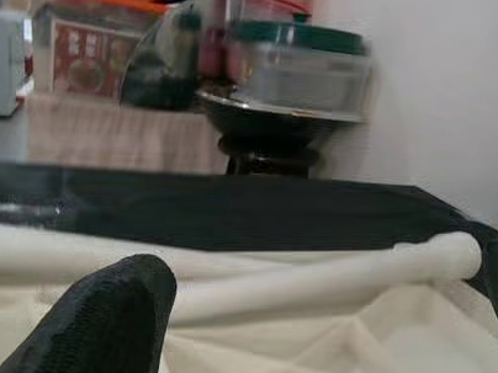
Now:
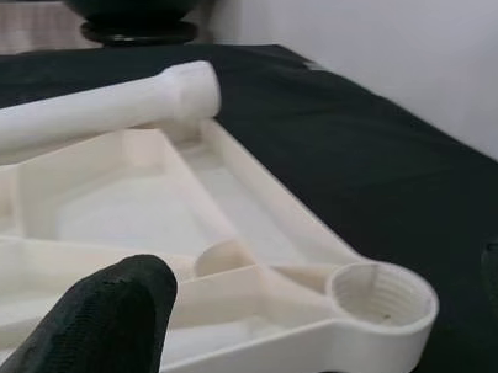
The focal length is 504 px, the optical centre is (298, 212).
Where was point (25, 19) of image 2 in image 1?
[161, 126]
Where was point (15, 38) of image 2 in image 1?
[149, 141]
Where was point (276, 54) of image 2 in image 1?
[425, 198]
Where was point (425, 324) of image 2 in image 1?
out of view
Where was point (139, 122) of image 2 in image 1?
[417, 280]
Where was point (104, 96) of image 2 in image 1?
[394, 255]
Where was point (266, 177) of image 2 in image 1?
out of view
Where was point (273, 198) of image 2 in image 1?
out of view
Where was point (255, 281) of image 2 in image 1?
out of view
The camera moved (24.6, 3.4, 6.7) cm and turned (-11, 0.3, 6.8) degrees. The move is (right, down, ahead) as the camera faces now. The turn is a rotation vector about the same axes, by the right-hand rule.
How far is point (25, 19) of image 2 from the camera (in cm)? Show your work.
In image 1: (161, 126)
Lens distortion: small
Without the rotation = (161, 126) rotated by (11, -0.3, -6.8) degrees = (136, 40)
Shift in x = 136 − 25 = 111 px
Pixels from centre = 136 − 298 = -162 px
Depth = (focal length × move right − pixels from centre × move ahead) ÷ shift = (504 × 24.6 − (-162) × 6.7) ÷ 111 = (12398.4 − (-1085.4)) ÷ 111 = 13483.8 ÷ 111 = 121.5 cm
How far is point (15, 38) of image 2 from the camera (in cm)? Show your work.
In image 1: (149, 141)
Lens distortion: small
Without the rotation = (149, 141) rotated by (11, -0.3, -6.8) degrees = (126, 58)
Shift in x = 126 − 15 = 111 px
Pixels from centre = 126 − 298 = -172 px
Depth = (focal length × move right − pixels from centre × move ahead) ÷ shift = (504 × 24.6 − (-172) × 6.7) ÷ 111 = (12398.4 − (-1152.4)) ÷ 111 = 13550.8 ÷ 111 = 122.1 cm
